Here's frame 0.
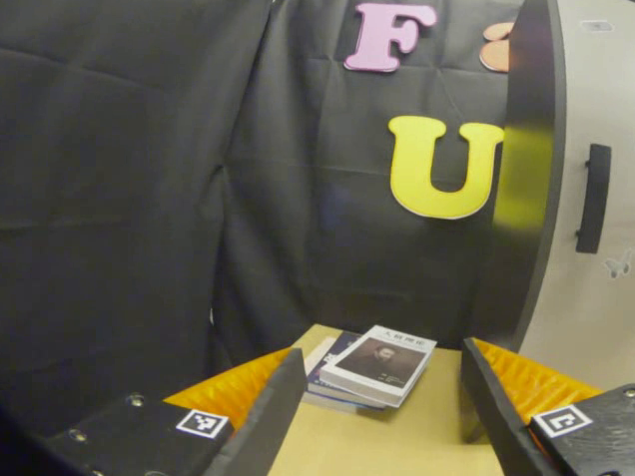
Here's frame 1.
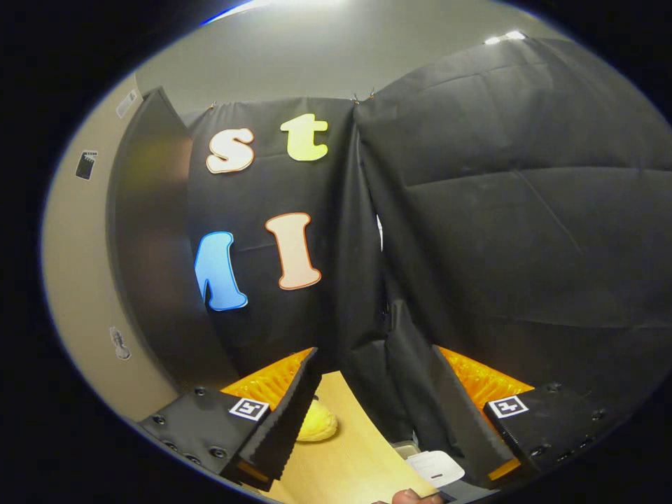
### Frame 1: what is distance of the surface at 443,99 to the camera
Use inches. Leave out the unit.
17.8

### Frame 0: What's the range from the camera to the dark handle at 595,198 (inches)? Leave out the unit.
10.4

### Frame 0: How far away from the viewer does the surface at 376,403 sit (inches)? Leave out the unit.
21.7

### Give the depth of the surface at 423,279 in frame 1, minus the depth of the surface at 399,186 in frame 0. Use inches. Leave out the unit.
-8.6

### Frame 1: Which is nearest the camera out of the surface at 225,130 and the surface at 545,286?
surface at 545,286

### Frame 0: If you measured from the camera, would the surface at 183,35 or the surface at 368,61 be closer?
surface at 183,35

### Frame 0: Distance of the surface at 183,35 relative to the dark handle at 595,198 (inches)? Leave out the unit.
41.7

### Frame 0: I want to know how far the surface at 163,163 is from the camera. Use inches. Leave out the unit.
30.8

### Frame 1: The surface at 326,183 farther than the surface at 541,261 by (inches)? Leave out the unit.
21.1

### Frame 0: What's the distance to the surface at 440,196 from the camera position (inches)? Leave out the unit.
32.6

